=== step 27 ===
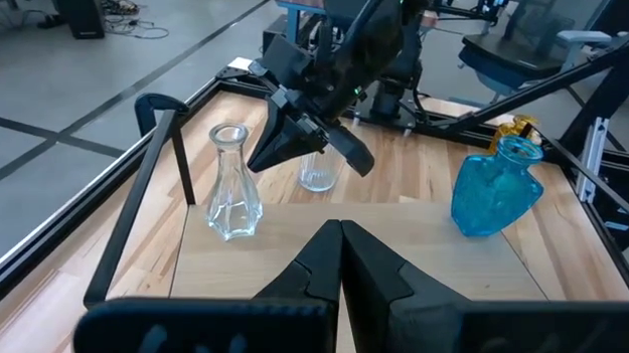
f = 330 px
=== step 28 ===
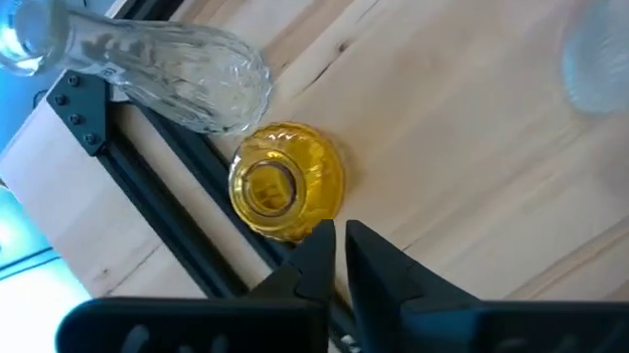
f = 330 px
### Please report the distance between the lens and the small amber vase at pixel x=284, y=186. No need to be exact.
Looks like 17 cm.

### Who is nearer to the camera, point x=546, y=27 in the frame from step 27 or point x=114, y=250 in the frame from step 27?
The nearer one is point x=114, y=250 in the frame from step 27.

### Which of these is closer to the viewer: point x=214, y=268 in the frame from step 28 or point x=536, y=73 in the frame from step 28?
Point x=536, y=73 in the frame from step 28, I think.

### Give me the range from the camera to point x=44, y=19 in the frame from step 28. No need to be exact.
Its depth is about 11 cm.

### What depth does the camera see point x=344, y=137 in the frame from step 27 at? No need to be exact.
30 cm.

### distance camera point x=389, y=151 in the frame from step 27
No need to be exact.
Depth: 62 cm.

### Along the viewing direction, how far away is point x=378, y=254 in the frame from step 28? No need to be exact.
The camera is 8 cm from point x=378, y=254 in the frame from step 28.

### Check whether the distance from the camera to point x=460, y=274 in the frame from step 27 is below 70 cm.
yes

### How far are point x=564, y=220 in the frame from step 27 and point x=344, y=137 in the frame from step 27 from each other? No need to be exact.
About 46 cm, straight-line.

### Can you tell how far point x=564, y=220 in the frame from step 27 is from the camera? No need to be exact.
Roughly 53 cm.

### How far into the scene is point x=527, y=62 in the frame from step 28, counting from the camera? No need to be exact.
20 cm from the camera.

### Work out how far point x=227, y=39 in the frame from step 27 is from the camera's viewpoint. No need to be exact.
I'd say 333 cm.

